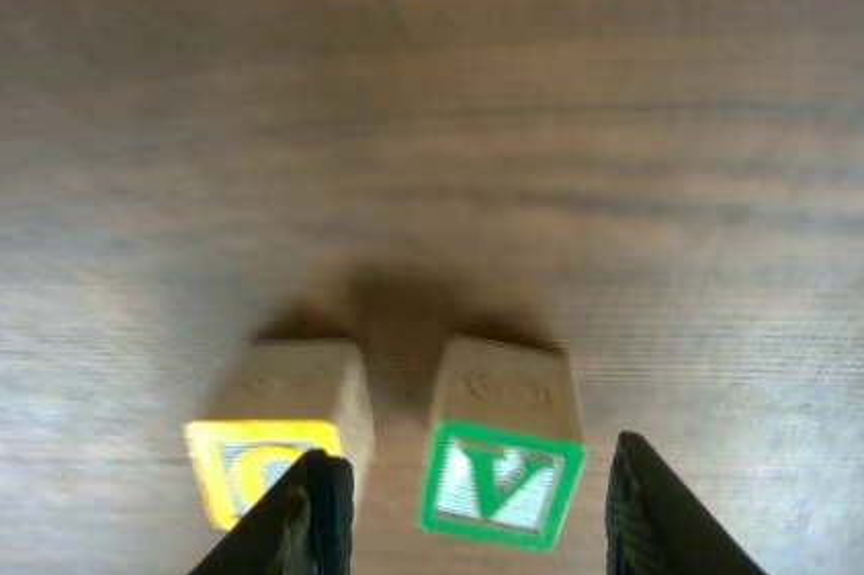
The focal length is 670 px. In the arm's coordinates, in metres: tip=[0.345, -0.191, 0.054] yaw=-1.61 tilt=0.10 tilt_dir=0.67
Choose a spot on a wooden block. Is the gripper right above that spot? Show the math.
Wooden block: pixel (506, 459)
Spot straight below the gripper: (470, 300)
Error right in the image ≈ 0.009 m
Error up in the image ≈ -0.020 m
Image right, in the arm's axes = (cos(yaw), sin(yaw)) = (cos(-1.61), sin(-1.61)) = (-0.039, -0.999)
Image up, in the arm's axes = (-sin(yaw), cos(yaw)) = (0.999, -0.039)
Move = error right · image right + error up · image up = 0.009 · (-0.039, -0.999) + (-0.020) · (0.999, -0.039) = (-0.020, -0.008) m
Goal = tip + move = (0.345, -0.191) + (-0.020, -0.008) = (0.325, -0.199) m
Distance to move = √((-0.020)² + (-0.008)²) = 0.022 m
Lined up (within 0.02 m)? 0.022 ≥ 0.02, so no
